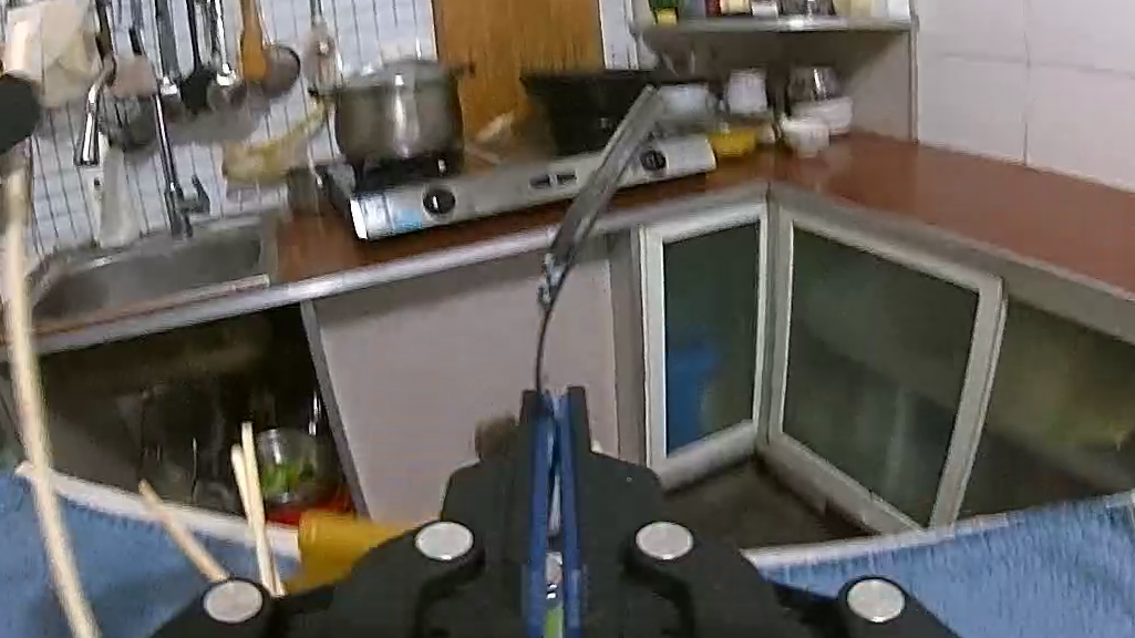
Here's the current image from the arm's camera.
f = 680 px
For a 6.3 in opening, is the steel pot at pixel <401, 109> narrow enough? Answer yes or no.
No
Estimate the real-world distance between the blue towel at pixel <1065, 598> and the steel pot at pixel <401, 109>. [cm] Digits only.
116.0
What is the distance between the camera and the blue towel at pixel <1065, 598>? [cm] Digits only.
30.4
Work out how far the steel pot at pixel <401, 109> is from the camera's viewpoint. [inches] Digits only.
46.5
